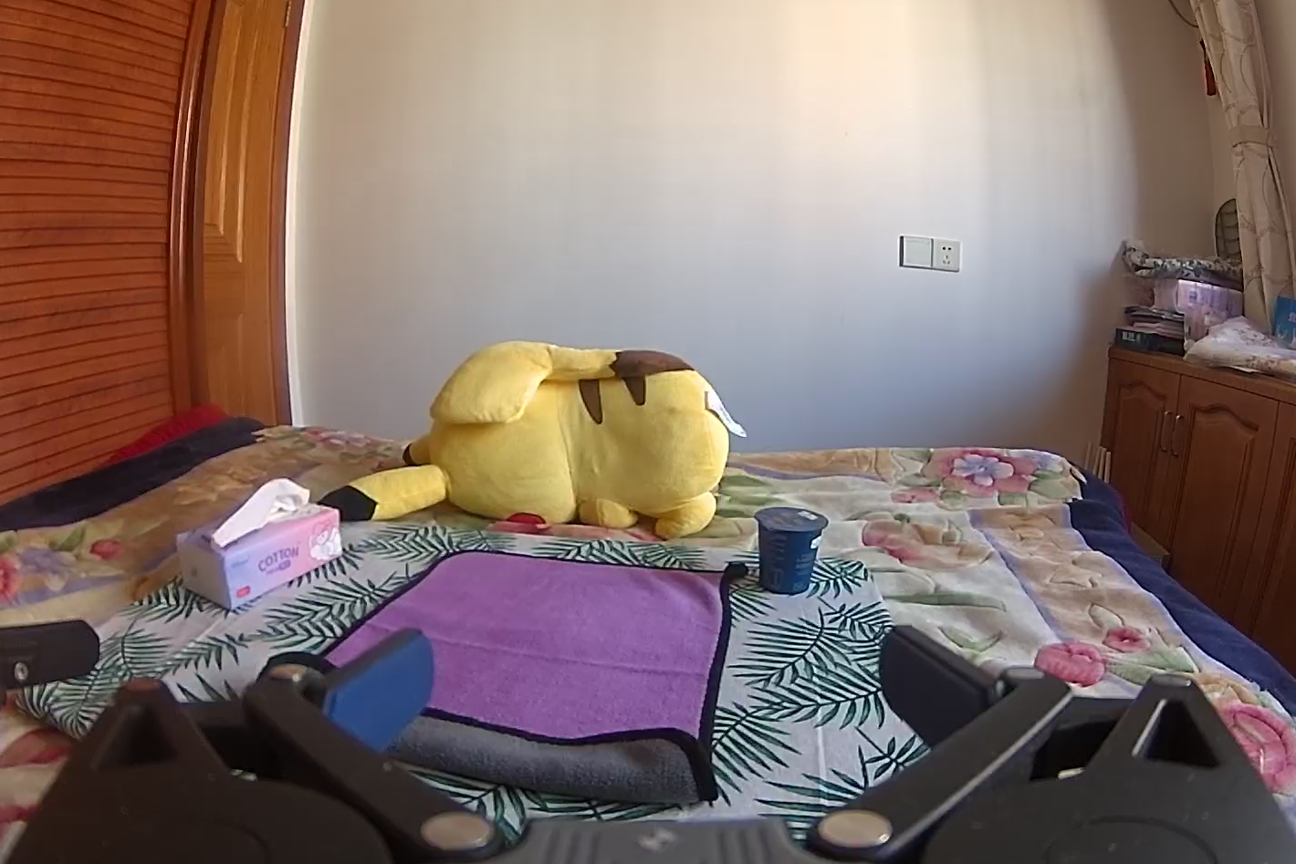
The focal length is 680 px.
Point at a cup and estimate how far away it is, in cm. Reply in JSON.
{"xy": [790, 532], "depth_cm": 57.7}
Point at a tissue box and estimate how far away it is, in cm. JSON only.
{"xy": [233, 574], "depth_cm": 48.8}
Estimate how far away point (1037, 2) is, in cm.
132.9
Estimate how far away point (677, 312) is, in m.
1.72
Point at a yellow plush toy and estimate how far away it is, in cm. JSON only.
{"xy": [557, 433], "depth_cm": 79.6}
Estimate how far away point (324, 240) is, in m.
1.79
